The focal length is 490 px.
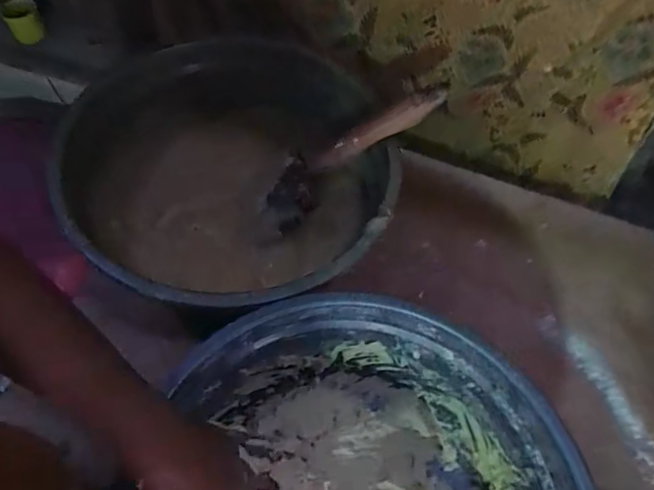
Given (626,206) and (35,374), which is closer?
(35,374)

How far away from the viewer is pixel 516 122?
782mm

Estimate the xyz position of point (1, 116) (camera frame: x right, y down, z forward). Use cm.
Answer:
(-97.7, -38.6, 144.9)

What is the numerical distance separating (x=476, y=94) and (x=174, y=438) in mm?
643

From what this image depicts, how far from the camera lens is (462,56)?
0.71 m

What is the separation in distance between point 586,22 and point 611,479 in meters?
0.56

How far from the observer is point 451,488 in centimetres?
58.6

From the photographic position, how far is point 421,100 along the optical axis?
58.4cm

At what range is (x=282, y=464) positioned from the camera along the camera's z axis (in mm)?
456

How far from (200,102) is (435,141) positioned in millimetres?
411

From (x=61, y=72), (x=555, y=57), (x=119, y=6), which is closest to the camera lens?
(x=555, y=57)

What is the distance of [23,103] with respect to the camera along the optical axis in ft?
4.53

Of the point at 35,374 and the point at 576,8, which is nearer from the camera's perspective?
the point at 35,374

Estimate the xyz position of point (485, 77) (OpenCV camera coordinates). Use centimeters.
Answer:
(23.0, -24.3, 71.9)

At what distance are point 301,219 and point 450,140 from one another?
36.3 centimetres

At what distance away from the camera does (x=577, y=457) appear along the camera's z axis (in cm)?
45.7

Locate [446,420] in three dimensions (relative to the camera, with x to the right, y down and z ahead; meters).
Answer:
(0.145, 0.213, 0.600)

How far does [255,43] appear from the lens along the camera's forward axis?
0.71 m

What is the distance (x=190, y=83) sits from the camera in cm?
73.9

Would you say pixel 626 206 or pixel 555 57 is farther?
pixel 626 206

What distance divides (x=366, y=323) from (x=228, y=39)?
17.81 inches

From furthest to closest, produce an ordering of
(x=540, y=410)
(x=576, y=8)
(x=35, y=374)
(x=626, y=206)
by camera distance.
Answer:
1. (x=626, y=206)
2. (x=576, y=8)
3. (x=540, y=410)
4. (x=35, y=374)

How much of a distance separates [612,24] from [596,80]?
0.08 meters
